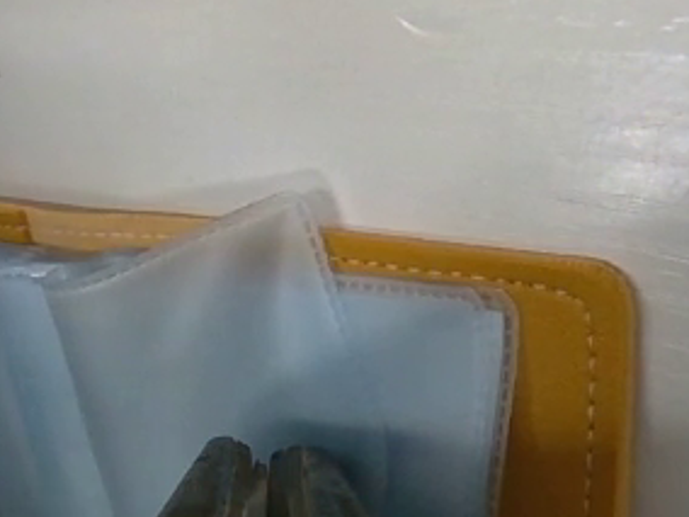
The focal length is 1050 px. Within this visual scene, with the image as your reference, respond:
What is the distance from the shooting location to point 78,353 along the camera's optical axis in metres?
0.163

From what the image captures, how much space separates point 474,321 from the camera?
126mm

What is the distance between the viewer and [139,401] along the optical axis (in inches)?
6.29

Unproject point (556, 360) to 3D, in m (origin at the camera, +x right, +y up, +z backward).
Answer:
(0.024, -0.012, -0.121)

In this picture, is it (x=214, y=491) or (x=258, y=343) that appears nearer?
(x=214, y=491)

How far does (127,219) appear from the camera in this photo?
0.161 m

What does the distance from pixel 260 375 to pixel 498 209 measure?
45 mm

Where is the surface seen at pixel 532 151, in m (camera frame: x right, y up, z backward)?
(0.021, 0.012, -0.118)

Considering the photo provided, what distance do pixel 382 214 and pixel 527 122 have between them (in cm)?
2.4

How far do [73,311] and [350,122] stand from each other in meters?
0.058

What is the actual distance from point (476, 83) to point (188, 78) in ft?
0.151

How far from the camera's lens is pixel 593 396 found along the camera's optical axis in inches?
4.73

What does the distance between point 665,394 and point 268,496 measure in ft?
0.167

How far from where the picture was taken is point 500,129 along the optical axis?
0.119 m

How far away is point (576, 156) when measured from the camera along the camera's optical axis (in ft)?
0.377

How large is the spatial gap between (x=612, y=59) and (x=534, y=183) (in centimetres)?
1.6

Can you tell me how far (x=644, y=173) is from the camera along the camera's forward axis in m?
0.111

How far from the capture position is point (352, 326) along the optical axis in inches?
5.40

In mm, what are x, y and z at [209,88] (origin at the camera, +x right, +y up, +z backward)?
(-19, 23, -145)

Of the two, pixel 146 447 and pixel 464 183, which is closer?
pixel 464 183

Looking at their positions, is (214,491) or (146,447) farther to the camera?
(146,447)
